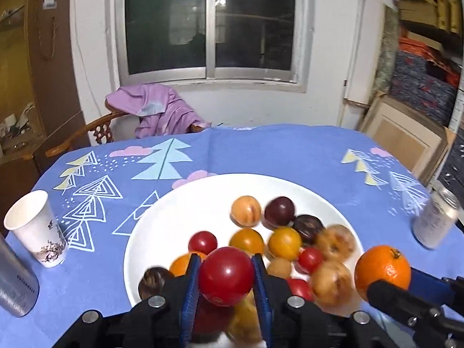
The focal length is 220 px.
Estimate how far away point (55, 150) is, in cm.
67.0
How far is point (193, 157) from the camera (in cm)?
39.9
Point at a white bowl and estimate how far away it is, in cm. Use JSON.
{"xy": [156, 228], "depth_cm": 24.9}
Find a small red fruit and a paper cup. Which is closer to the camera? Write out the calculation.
Small red fruit: pixel (226, 276), depth ≈ 10.1 cm
Paper cup: pixel (37, 228), depth ≈ 18.3 cm
Comparison: 10.1 < 18.3
Answer: small red fruit
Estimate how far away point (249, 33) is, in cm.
100.9
